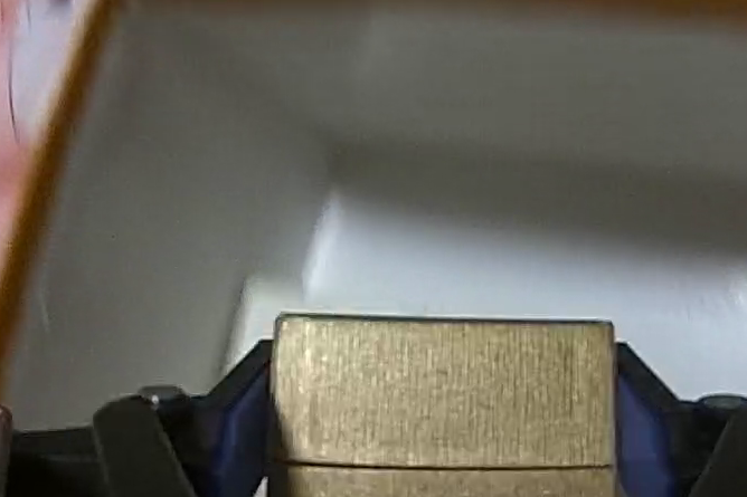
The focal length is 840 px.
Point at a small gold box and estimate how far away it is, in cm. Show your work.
Position in the image: (425, 441)
Edge pixels: (272, 440), (613, 449)
Apparent size = √((613 - 272)² + (449 - 440)²) = 341 px
True size ≈ 4.9 cm
Distance from the camera = focal length · true size / apparent size = 840 · 4.9 / 341 = 12.1 cm
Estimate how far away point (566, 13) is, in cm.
14.8
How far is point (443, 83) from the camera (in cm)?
19.4
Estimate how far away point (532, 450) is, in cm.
11.3
